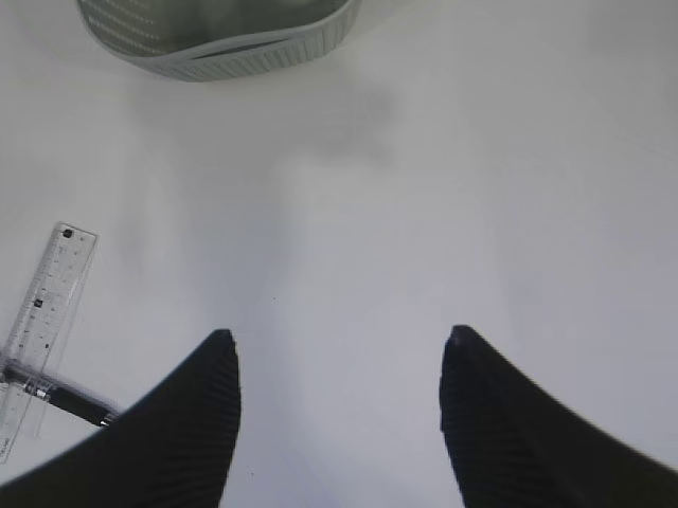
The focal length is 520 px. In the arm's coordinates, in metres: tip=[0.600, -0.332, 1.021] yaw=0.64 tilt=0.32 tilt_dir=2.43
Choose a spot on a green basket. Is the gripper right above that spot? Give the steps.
Green basket: at (224, 43)
Going straight down, the gripper lands at: (353, 234)
Offset right in the image ~ -0.059 m
Offset up in the image ~ 0.100 m
Image right, in the arm's axes = (cos(yaw), sin(yaw)) = (cos(0.64), sin(0.64)) = (0.802, 0.597)
Image up, in the arm's axes = (-sin(yaw), cos(yaw)) = (-0.597, 0.802)
Move = offset right * image right + offset up * image up = -0.059 * (0.802, 0.597) + 0.100 * (-0.597, 0.802) = (-0.107, 0.045) m
Goal = tip + move = (0.600, -0.332) + (-0.107, 0.045) = (0.493, -0.287) m
Distance to move = sqrt((-0.107)**2 + 0.045**2) = 0.116 m
Lined up (within 0.02 m)? 0.116 >= 0.02, so no
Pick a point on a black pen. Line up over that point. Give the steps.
Black pen: at (64, 400)
Going straight down, the gripper lands at: (353, 234)
Offset right in the image ~ -0.192 m
Offset up in the image ~ -0.110 m
Image right, in the arm's axes = (cos(yaw), sin(yaw)) = (cos(0.64), sin(0.64)) = (0.802, 0.597)
Image up, in the arm's axes = (-sin(yaw), cos(yaw)) = (-0.597, 0.802)
Move = offset right * image right + offset up * image up = -0.192 * (0.802, 0.597) + (-0.110) * (-0.597, 0.802) = (-0.088, -0.203) m
Goal = tip + move = (0.600, -0.332) + (-0.088, -0.203) = (0.512, -0.535) m
Distance to move = sqrt((-0.088)**2 + (-0.203)**2) = 0.221 m
Lined up to begin with (within 0.02 m)? 0.221 >= 0.02, so no
